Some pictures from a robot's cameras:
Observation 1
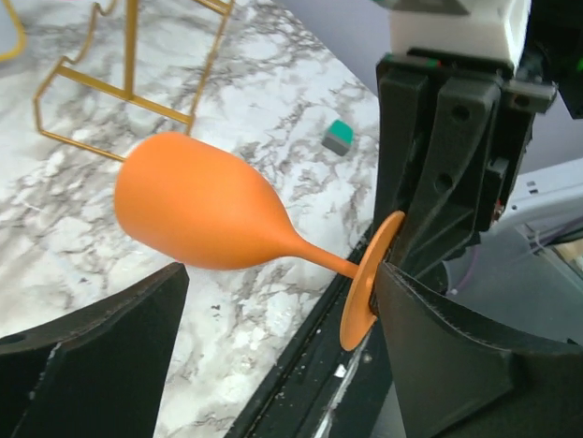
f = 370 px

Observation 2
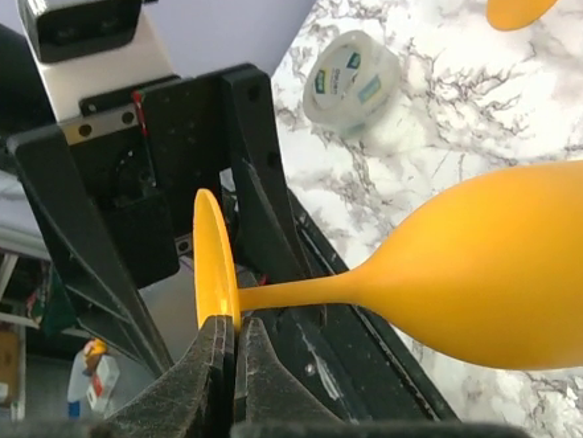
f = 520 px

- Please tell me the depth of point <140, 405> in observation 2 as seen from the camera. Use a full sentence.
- The distance from the camera to point <140, 405> in observation 2 comes out to 78 millimeters.
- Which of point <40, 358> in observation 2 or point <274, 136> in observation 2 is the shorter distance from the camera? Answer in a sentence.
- Between point <40, 358> in observation 2 and point <274, 136> in observation 2, the lens is nearest to point <274, 136> in observation 2.
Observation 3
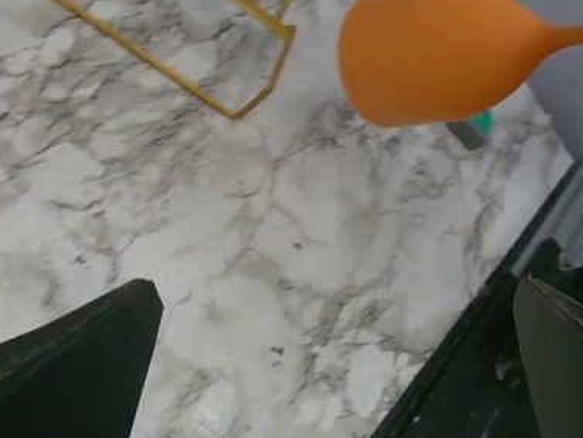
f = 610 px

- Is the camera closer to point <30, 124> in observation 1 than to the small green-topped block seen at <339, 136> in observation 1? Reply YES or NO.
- YES
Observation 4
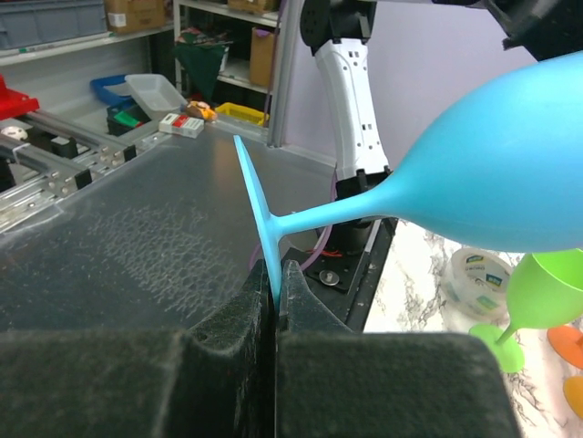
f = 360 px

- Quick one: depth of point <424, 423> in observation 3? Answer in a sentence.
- Measured from the camera, point <424, 423> in observation 3 is 460 millimeters away.
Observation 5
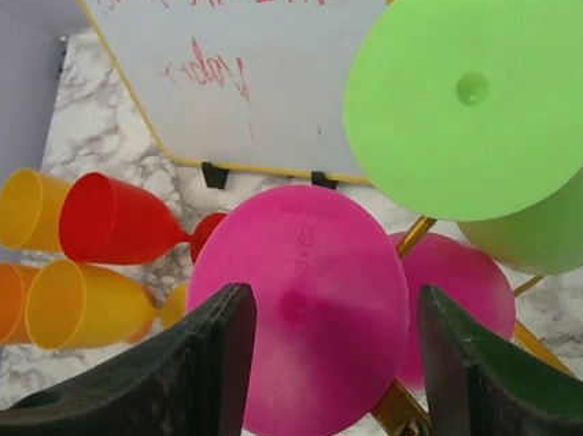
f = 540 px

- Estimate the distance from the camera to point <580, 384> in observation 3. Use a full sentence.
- The distance from the camera to point <580, 384> in observation 3 comes out to 101 millimeters.
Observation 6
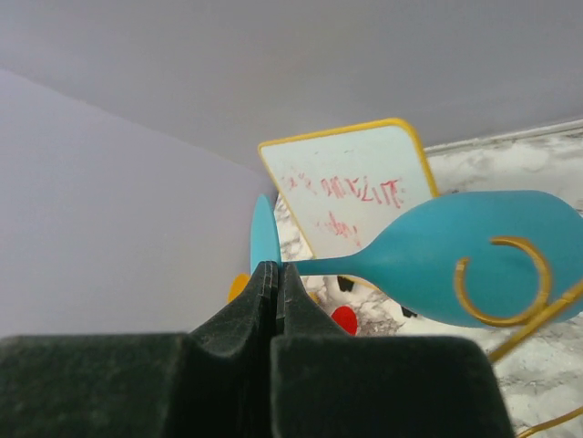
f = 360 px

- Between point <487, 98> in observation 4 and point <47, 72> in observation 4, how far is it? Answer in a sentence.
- From point <47, 72> in observation 4 to point <487, 98> in observation 4 it is 2754 millimeters.
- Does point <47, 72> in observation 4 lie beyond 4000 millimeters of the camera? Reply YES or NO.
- NO
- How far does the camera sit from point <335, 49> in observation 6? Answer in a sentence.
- Measured from the camera, point <335, 49> in observation 6 is 418 millimeters away.
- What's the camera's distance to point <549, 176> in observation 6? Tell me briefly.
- The depth of point <549, 176> in observation 6 is 446 millimeters.
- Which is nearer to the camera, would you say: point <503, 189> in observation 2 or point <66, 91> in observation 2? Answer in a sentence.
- From the camera's viewpoint, the closer of point <503, 189> in observation 2 and point <66, 91> in observation 2 is point <503, 189> in observation 2.
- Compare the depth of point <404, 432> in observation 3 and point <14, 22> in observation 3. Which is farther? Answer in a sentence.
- Out of point <404, 432> in observation 3 and point <14, 22> in observation 3, the one further from the camera is point <404, 432> in observation 3.
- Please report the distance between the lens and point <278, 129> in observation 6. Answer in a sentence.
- From the lens, point <278, 129> in observation 6 is about 708 millimeters away.
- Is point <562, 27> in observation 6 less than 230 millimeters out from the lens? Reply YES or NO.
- NO
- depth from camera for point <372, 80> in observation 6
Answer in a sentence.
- The distance from the camera to point <372, 80> in observation 6 is 464 millimeters.
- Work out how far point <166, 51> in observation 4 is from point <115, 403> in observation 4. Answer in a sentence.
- A straight line from point <166, 51> in observation 4 to point <115, 403> in observation 4 would be 3213 millimeters long.
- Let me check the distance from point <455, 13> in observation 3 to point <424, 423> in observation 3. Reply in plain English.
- Straight-line distance, point <455, 13> in observation 3 to point <424, 423> in observation 3: 308 millimeters.
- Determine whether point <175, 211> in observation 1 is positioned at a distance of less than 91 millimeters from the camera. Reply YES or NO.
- NO
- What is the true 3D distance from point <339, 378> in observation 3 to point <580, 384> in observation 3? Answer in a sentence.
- Between point <339, 378> in observation 3 and point <580, 384> in observation 3, the distance is 341 millimeters.
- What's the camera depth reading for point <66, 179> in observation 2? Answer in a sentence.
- Measured from the camera, point <66, 179> in observation 2 is 206 millimeters away.
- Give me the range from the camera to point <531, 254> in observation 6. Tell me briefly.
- Point <531, 254> in observation 6 is at a depth of 161 millimeters.
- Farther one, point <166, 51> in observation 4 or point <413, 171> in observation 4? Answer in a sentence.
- Comparing how far point <166, 51> in observation 4 and point <413, 171> in observation 4 are from the camera, the farther is point <166, 51> in observation 4.
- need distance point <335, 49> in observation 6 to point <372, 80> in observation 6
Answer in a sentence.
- The distance from point <335, 49> in observation 6 to point <372, 80> in observation 6 is 72 millimeters.
